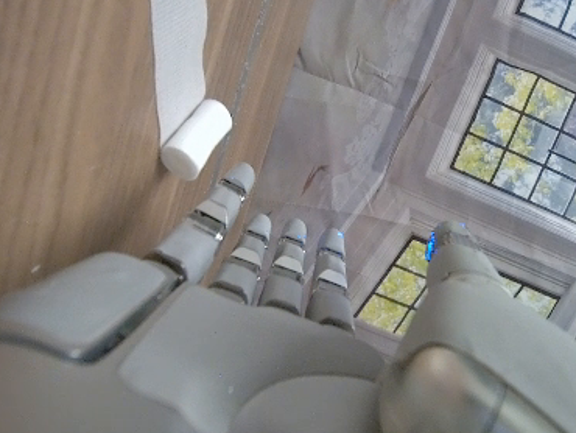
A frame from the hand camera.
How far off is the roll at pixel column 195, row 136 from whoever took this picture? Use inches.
It's roughly 8.0 inches from the lens.
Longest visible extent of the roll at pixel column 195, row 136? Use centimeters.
Best guess, 5.6 centimeters.
